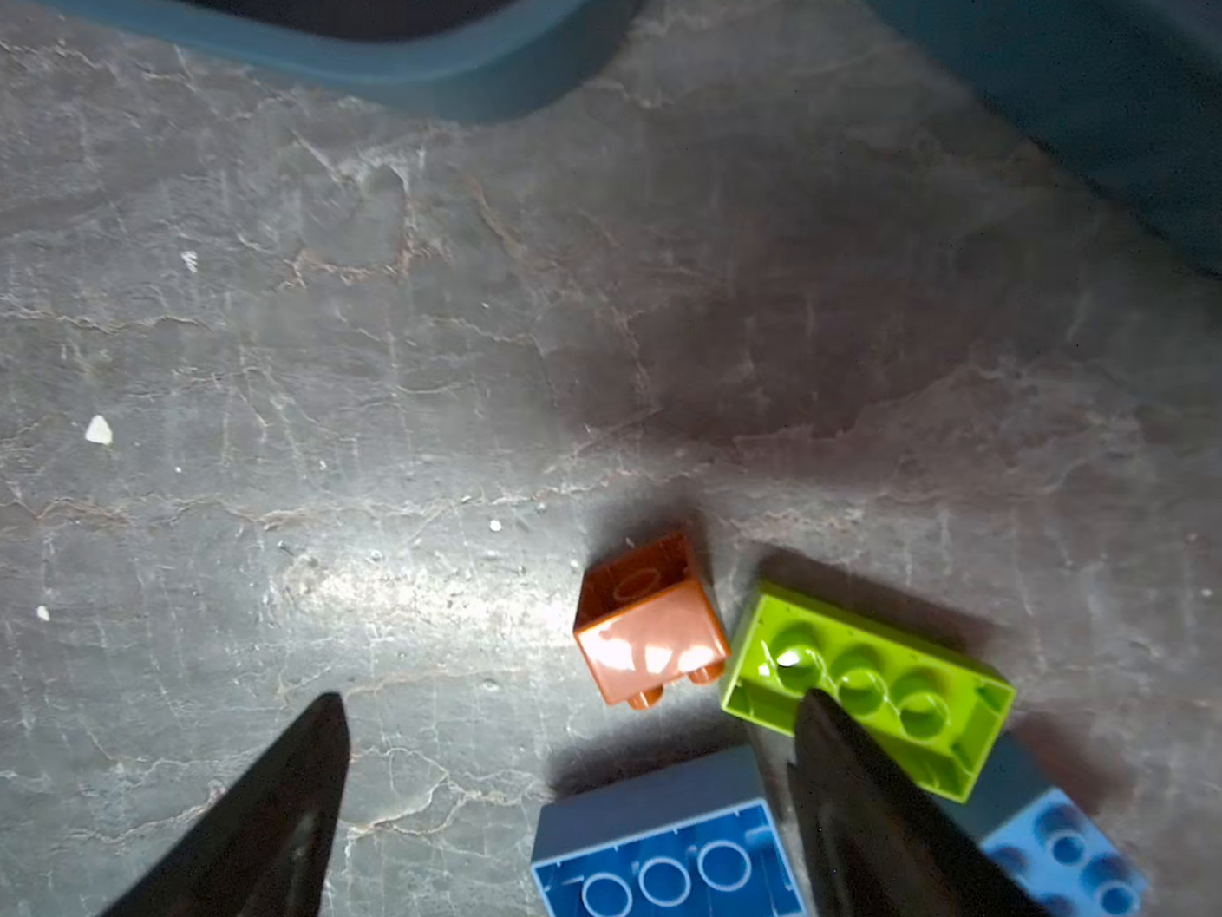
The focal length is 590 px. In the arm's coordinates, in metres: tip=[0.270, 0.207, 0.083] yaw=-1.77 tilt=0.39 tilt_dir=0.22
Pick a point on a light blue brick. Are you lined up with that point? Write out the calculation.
Light blue brick: at (656, 855)
Going straight down, the gripper lands at: (590, 591)
Error right in the picture ≈ 0.017 m
Error up in the picture ≈ -0.065 m
Picture right, in the arm's axes = (cos(yaw), sin(yaw)) = (cos(-1.77), sin(-1.77)) = (-0.198, -0.980)
Picture up, in the arm's axes = (-sin(yaw), cos(yaw)) = (0.980, -0.198)
Move = error right × picture right + error up × picture up = 0.017 × (-0.198, -0.980) + (-0.065) × (0.980, -0.198) = (-0.067, -0.004) m
Goal = tip + move = (0.270, 0.207) + (-0.067, -0.004) = (0.203, 0.203) m
Length of the move = √((-0.067)² + (-0.004)²) = 0.067 m
Lined up (within 0.02 m)? 0.067 ≥ 0.02, so no
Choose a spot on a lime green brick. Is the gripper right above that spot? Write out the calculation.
Lime green brick: at (916, 692)
Going straight down, the gripper lands at: (590, 591)
Error right in the picture ≈ 0.080 m
Error up in the picture ≈ -0.024 m
Picture right, in the arm's axes = (cos(yaw), sin(yaw)) = (cos(-1.77), sin(-1.77)) = (-0.198, -0.980)
Picture up, in the arm's axes = (-sin(yaw), cos(yaw)) = (0.980, -0.198)
Move = error right × picture right + error up × picture up = 0.080 × (-0.198, -0.980) + (-0.024) × (0.980, -0.198) = (-0.039, -0.074) m
Goal = tip + move = (0.270, 0.207) + (-0.039, -0.074) = (0.231, 0.133) m
Length of the move = √((-0.039)² + (-0.074)²) = 0.084 m
Lined up (within 0.02 m)? 0.084 ≥ 0.02, so no
